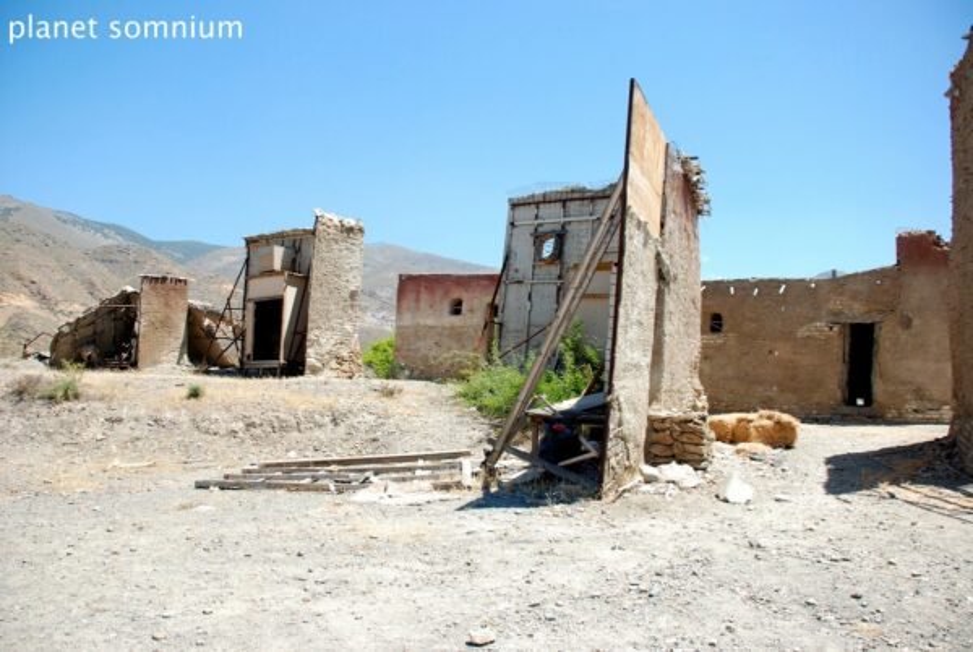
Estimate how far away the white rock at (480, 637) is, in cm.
380.7
